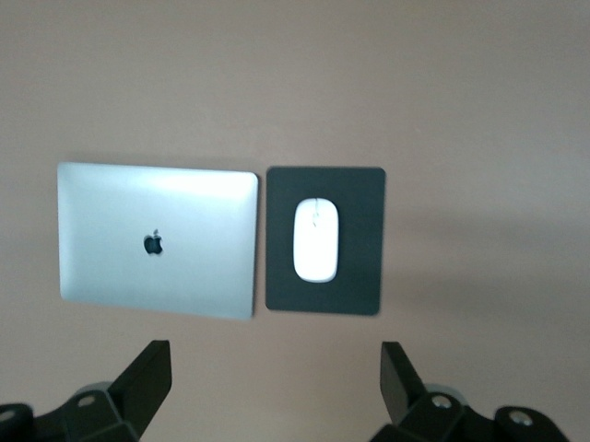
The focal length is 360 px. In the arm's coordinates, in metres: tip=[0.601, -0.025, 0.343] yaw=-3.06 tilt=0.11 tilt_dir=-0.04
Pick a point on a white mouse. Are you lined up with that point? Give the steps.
White mouse: at (316, 214)
Going straight down, the gripper lands at: (316, 251)
Gap right in the image ~ 0.001 m
Gap up in the image ~ 0.052 m
Image right, in the arm's axes = (cos(yaw), sin(yaw)) = (cos(-3.06), sin(-3.06)) = (-0.997, -0.082)
Image up, in the arm's axes = (-sin(yaw), cos(yaw)) = (0.082, -0.997)
Move = gap right * image right + gap up * image up = 0.001 * (-0.997, -0.082) + 0.052 * (0.082, -0.997) = (0.003, -0.052) m
New position = tip + move = (0.601, -0.025) + (0.003, -0.052) = (0.604, -0.077) m
Distance to move = sqrt(0.003**2 + (-0.052)**2) = 0.052 m
Lined up (within 0.02 m)? 0.052 >= 0.02, so no
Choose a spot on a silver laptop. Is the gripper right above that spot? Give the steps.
Silver laptop: at (157, 238)
Going straight down, the gripper lands at: (316, 251)
Gap right in the image ~ -0.231 m
Gap up in the image ~ 0.018 m
Image right, in the arm's axes = (cos(yaw), sin(yaw)) = (cos(-3.06), sin(-3.06)) = (-0.997, -0.082)
Image up, in the arm's axes = (-sin(yaw), cos(yaw)) = (0.082, -0.997)
Move = gap right * image right + gap up * image up = -0.231 * (-0.997, -0.082) + 0.018 * (0.082, -0.997) = (0.232, 0.001) m
New position = tip + move = (0.601, -0.025) + (0.232, 0.001) = (0.833, -0.024) m
Distance to move = sqrt(0.232**2 + 0.001**2) = 0.232 m
Lined up (within 0.02 m)? 0.232 >= 0.02, so no
